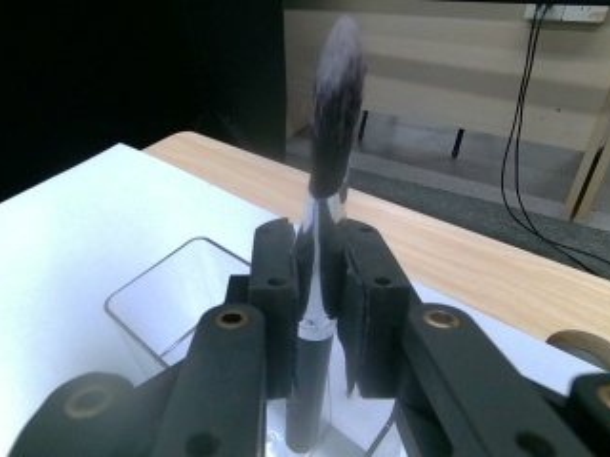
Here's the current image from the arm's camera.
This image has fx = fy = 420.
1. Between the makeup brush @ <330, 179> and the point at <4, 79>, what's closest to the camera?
The makeup brush @ <330, 179>
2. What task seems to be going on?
The gripper seems to be moving a makeup brush into or out of a clear container.
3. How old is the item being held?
Can't tell from the photo.
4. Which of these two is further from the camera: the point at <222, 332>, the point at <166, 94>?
The point at <166, 94>
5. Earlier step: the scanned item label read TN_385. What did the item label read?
The item label read TN_385.
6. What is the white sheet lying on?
A light wooden table.
